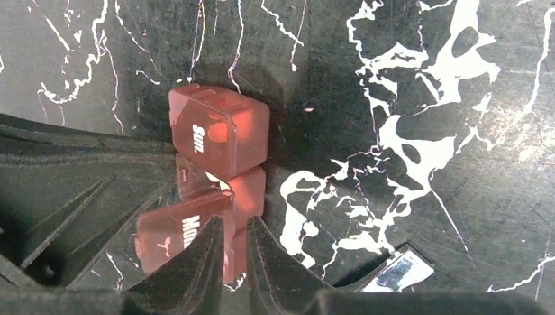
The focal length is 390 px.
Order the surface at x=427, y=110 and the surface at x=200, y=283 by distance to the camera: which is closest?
the surface at x=200, y=283

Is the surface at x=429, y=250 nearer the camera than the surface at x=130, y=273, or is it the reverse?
the surface at x=429, y=250

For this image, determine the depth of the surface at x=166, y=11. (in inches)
6.3 inches

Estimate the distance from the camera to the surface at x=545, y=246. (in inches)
6.2 inches

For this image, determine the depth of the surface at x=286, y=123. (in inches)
6.6 inches

